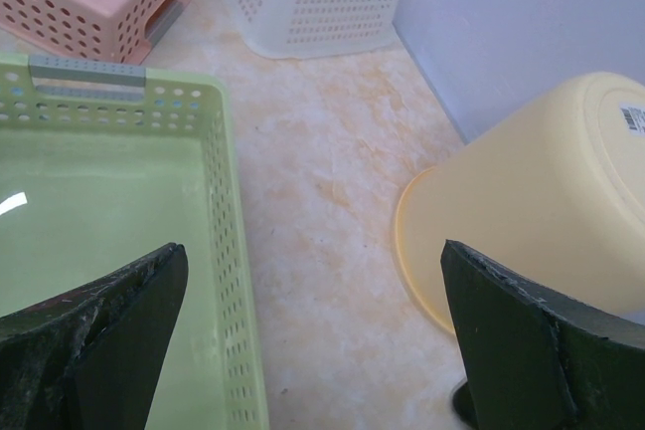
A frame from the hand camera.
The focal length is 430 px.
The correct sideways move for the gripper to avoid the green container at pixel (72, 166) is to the right.
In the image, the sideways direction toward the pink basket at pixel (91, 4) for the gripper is left.
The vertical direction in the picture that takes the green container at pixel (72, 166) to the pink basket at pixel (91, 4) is up.
